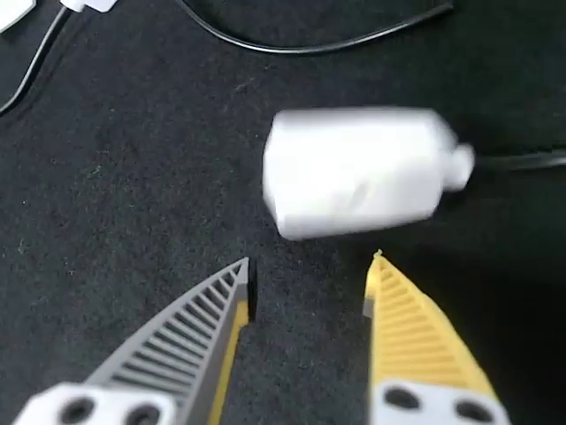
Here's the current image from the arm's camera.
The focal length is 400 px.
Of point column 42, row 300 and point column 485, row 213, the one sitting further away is point column 42, row 300.
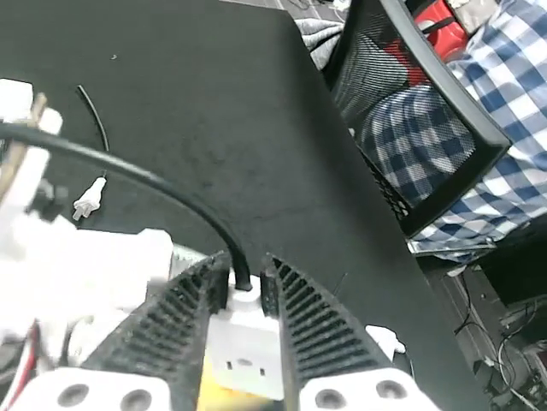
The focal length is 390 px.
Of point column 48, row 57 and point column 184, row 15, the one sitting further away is point column 184, row 15.
